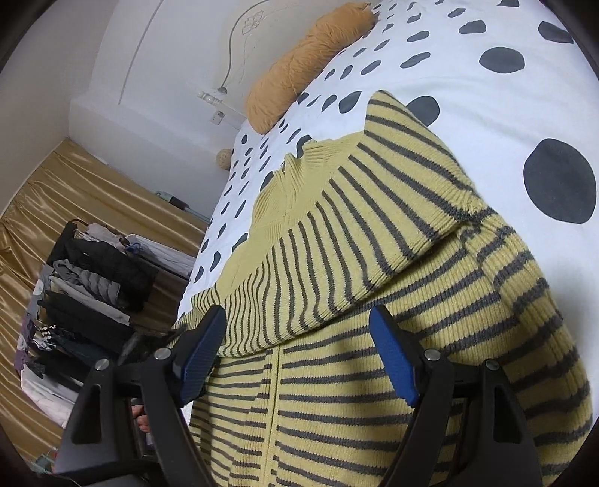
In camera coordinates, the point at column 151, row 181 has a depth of 180.8 centimetres.
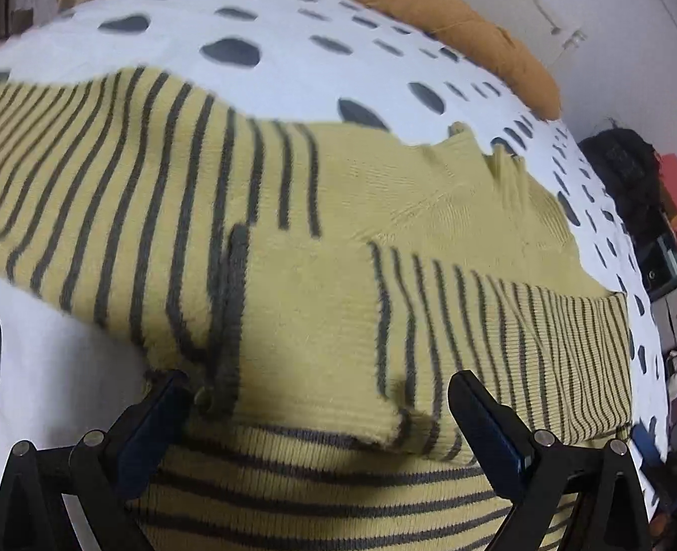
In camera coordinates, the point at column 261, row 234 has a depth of 14.2 centimetres.
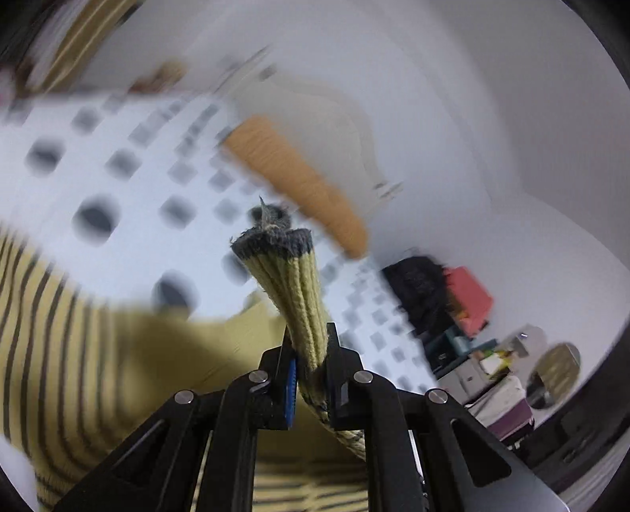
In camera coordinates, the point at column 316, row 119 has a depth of 137.8 centimetres.
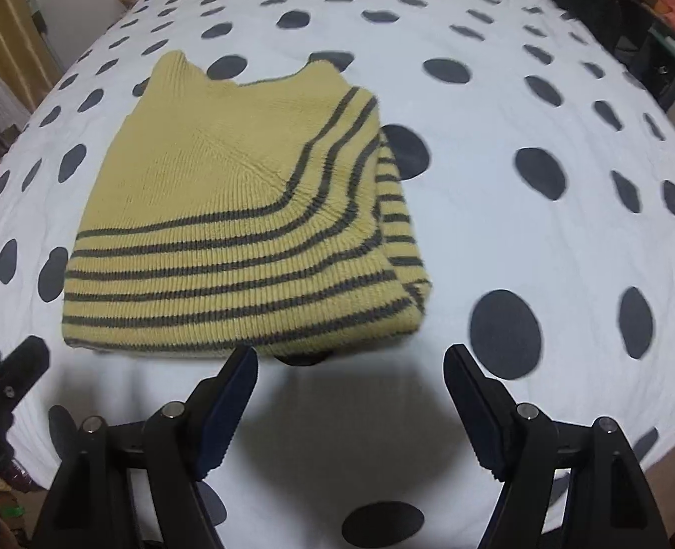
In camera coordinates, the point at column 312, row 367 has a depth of 18.5 centimetres.
